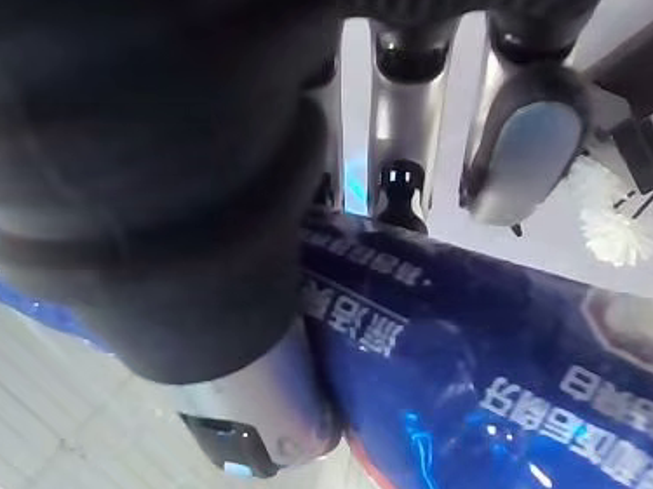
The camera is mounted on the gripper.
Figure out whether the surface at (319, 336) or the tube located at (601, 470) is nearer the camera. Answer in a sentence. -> The nearer to the camera, of the tube located at (601, 470) and the surface at (319, 336), is the tube located at (601, 470).
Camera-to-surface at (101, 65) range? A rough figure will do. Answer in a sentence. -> The distance between the lens and the surface at (101, 65) is 47 mm.
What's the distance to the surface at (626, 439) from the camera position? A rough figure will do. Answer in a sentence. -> The surface at (626, 439) is at a depth of 69 mm.
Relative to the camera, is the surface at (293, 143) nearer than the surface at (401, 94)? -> Yes
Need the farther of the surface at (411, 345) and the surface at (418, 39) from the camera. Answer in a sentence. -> Of the surface at (411, 345) and the surface at (418, 39), the one farther from the camera is the surface at (418, 39).
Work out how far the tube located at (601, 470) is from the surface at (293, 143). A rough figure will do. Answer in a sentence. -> The straight-line distance between the tube located at (601, 470) and the surface at (293, 143) is 59 mm.
